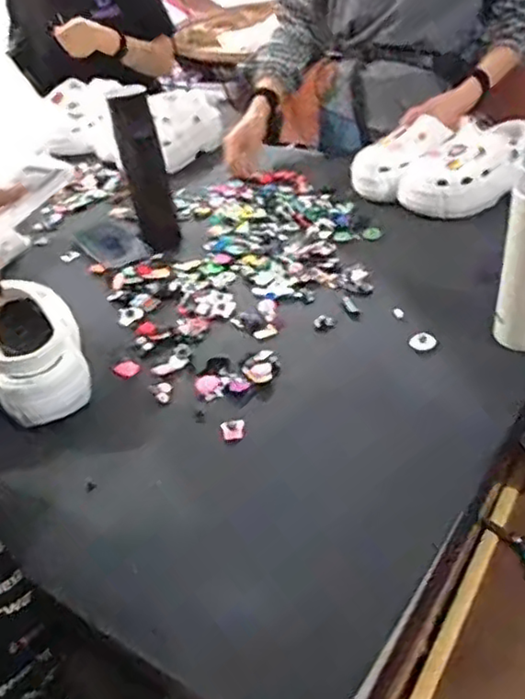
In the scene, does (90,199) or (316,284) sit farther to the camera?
(90,199)

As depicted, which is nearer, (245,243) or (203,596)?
(203,596)

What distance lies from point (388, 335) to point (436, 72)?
0.613 meters

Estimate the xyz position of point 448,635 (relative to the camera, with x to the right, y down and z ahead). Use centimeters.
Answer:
(17.2, 26.6, 57.4)

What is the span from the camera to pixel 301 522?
58.9cm

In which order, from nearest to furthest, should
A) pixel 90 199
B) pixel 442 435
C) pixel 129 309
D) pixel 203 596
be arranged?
pixel 203 596, pixel 442 435, pixel 129 309, pixel 90 199

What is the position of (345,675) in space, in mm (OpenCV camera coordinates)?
(69, 274, 521)

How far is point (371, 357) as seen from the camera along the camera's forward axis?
750 mm

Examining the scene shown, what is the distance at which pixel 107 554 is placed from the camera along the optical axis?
537mm

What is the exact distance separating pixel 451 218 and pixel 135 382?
555mm

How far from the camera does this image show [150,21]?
1.757 meters

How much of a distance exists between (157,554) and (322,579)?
0.149 metres

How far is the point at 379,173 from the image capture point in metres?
1.045

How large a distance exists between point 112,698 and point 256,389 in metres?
0.378

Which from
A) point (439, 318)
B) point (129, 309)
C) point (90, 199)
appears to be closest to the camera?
point (439, 318)

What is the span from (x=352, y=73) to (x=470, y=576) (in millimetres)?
923

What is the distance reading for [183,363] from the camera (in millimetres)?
783

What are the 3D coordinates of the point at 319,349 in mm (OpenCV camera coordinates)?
(69, 1, 767)

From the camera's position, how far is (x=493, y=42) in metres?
1.106

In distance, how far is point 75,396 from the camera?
73.3 cm

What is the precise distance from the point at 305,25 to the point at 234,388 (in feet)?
2.790

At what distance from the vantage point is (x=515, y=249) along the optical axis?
67.3 cm

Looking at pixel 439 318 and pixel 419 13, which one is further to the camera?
pixel 419 13
